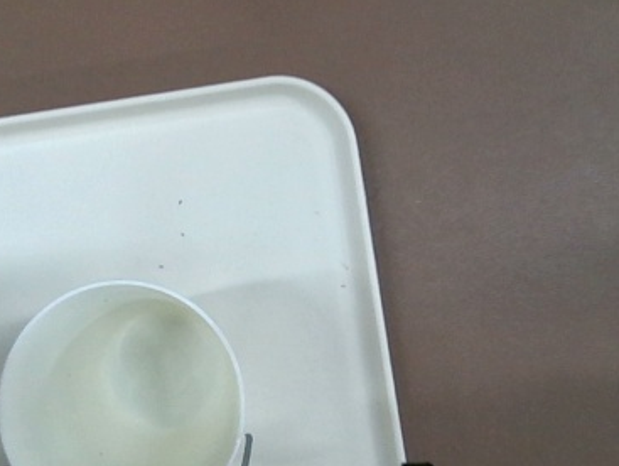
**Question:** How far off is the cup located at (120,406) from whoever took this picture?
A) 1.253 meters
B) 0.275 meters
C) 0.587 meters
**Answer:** B)

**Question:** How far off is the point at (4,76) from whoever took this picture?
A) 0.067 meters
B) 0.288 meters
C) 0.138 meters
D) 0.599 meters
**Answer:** B)

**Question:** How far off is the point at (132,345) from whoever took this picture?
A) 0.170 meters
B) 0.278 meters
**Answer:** B)

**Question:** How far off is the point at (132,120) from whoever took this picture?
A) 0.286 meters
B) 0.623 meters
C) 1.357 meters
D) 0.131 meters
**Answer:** A)

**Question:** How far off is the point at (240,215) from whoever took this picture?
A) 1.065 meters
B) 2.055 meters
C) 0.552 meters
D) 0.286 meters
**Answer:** D)

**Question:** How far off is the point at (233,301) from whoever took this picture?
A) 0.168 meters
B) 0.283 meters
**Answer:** B)

